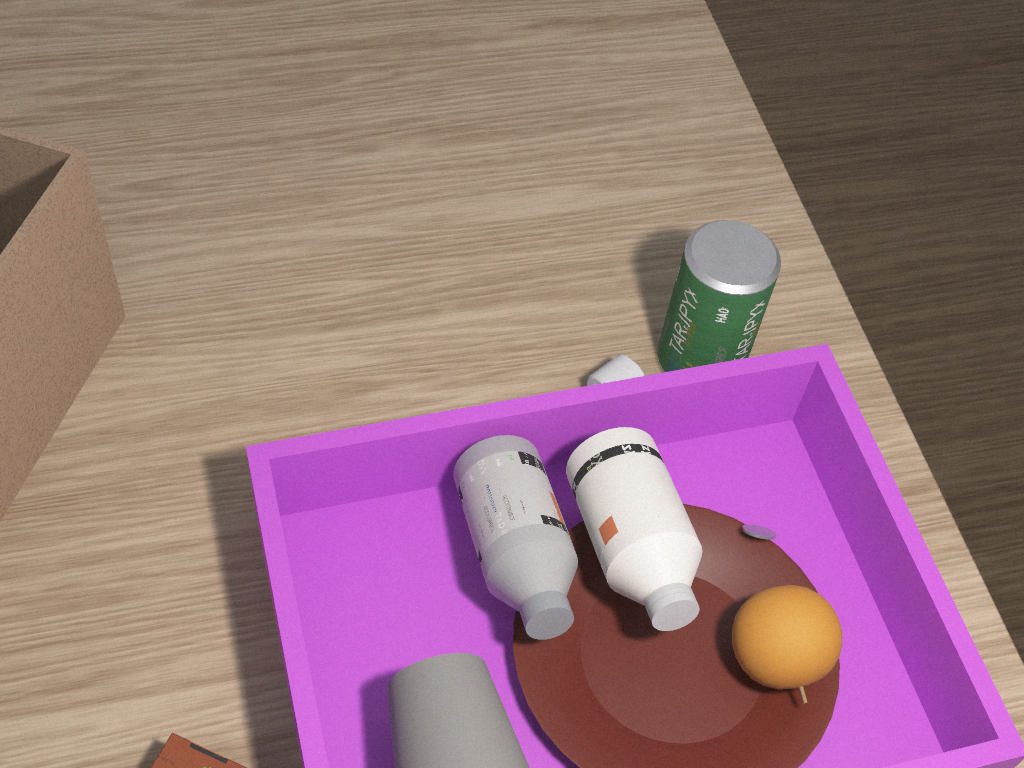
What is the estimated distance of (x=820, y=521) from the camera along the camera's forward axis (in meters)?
0.948

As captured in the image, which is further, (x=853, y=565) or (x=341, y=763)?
(x=853, y=565)

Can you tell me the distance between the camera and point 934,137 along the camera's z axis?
8.181 feet

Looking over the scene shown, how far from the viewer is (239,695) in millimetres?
846

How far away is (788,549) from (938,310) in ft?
4.711

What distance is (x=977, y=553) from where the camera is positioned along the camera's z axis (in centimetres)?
199.0

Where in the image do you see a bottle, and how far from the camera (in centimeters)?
(518,531), 83.6 centimeters

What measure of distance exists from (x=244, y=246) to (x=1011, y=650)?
623 millimetres

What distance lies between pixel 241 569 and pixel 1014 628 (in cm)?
137.1

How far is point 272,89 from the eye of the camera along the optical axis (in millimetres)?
1157

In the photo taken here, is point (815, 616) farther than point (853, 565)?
No

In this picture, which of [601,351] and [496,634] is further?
[601,351]

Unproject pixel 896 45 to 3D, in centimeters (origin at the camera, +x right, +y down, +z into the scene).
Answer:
(73.8, -65.0, 263.5)

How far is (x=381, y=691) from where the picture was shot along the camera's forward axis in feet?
2.794

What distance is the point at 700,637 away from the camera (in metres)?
0.885

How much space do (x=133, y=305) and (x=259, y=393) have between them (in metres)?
0.125

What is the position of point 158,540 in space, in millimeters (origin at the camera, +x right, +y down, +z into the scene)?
(-233, 103, 904)

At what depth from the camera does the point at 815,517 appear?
94.9 centimetres
